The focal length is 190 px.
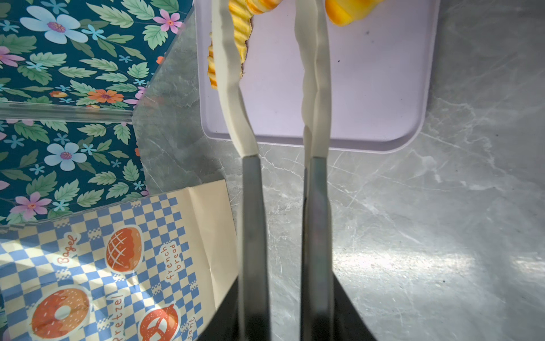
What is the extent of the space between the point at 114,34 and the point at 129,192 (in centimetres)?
50.7

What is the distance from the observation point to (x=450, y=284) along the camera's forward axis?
18.9cm

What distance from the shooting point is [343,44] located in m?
0.220

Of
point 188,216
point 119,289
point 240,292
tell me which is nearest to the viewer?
point 240,292

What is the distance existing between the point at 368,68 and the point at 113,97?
2.629 feet

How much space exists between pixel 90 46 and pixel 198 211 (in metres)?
0.468

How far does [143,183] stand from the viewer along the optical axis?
75.6 cm

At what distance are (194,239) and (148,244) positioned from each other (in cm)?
6.7

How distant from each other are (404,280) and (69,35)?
2.418 ft

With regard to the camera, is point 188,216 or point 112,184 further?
point 112,184

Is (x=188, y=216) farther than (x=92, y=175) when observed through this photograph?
No

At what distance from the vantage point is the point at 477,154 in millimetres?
166

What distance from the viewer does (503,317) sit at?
16.8 centimetres

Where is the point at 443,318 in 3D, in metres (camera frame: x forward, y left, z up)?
(0.196, -0.161, -0.148)

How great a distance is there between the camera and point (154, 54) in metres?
0.519

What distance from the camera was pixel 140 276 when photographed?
0.255 meters

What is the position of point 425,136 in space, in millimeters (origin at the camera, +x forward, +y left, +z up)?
(186, -136, 25)

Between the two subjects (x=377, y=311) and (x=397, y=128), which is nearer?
(x=397, y=128)

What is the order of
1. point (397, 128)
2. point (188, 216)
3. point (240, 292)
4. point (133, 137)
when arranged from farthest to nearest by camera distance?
1. point (133, 137)
2. point (188, 216)
3. point (397, 128)
4. point (240, 292)

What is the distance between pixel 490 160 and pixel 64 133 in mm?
1014

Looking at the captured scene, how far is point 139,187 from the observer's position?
29.26 inches

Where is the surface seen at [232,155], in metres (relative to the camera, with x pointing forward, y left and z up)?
(0.372, 0.103, 0.018)

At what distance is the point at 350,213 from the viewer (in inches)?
9.51
